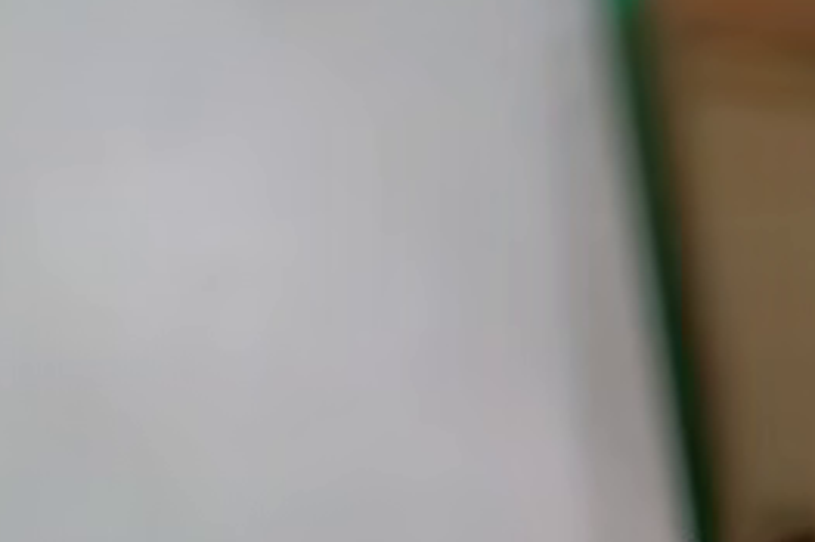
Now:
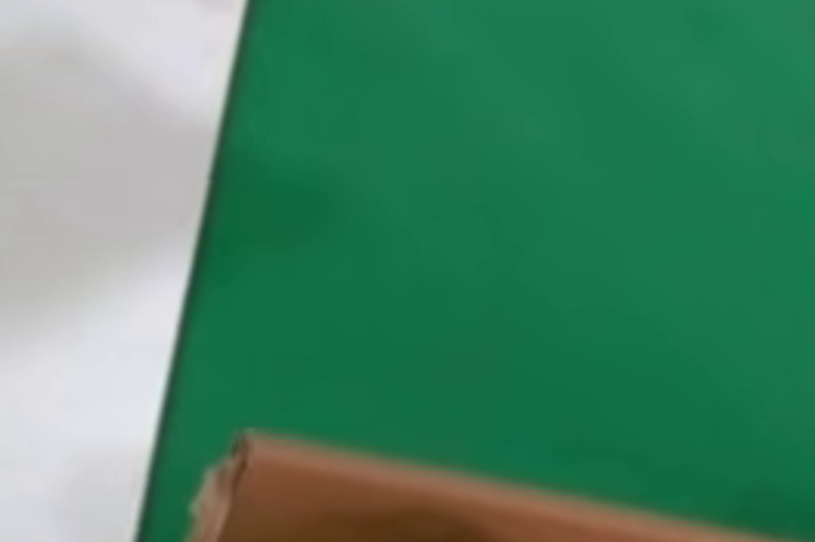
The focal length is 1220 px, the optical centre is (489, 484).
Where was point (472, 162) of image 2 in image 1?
out of view
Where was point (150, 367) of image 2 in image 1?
out of view
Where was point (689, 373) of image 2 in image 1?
out of view
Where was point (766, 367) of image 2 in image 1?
out of view
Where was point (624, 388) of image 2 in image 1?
out of view
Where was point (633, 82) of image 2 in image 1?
out of view
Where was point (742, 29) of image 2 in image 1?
out of view
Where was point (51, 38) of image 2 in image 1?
out of view
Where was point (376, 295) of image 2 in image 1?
out of view
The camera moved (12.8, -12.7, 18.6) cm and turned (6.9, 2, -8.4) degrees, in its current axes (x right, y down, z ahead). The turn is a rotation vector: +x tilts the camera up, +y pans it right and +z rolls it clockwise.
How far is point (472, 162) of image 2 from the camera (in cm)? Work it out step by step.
In image 1: out of view, so can't triangulate
Depth ≈ 40.5 cm
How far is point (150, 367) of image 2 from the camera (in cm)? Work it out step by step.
In image 1: out of view, so can't triangulate
Depth ≈ 32.2 cm
